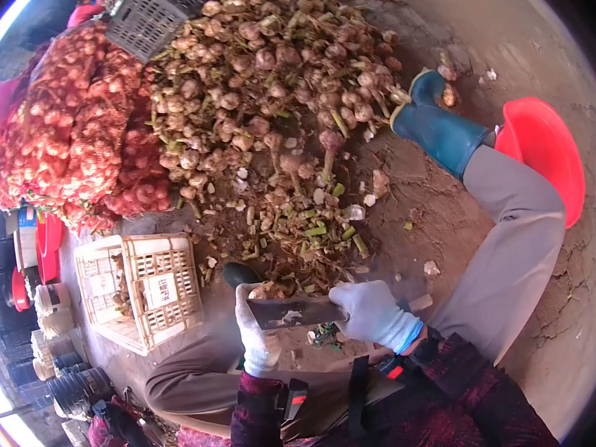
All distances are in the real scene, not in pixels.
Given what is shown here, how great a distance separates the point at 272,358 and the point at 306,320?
0.218ft

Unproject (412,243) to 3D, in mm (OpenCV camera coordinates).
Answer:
(296, 50, 540)

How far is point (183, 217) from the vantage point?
75.1cm

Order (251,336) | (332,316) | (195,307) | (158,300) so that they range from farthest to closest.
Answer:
1. (195,307)
2. (158,300)
3. (332,316)
4. (251,336)

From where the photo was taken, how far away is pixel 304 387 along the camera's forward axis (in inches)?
10.97

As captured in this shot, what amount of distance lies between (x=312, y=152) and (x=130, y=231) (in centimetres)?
91.1

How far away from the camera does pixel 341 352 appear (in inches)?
23.25

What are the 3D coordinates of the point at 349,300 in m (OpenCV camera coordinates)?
(0.070, 0.104, 0.295)

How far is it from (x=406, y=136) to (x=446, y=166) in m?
0.155

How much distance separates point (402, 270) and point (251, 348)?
1.443 feet

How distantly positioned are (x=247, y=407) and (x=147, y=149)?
755mm

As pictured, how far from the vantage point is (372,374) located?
334 millimetres

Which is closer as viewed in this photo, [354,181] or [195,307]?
[354,181]

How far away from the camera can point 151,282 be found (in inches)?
21.16

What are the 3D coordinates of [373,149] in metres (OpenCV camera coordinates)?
(0.201, -0.198, 0.568)

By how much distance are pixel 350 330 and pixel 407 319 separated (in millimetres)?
88

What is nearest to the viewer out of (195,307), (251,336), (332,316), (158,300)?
(251,336)

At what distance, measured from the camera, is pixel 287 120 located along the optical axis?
62.9 centimetres

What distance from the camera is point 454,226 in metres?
0.509

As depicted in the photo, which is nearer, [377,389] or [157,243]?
[377,389]

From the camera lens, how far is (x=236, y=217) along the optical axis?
2.230 feet

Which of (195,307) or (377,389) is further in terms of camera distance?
(195,307)

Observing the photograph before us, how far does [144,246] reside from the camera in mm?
529
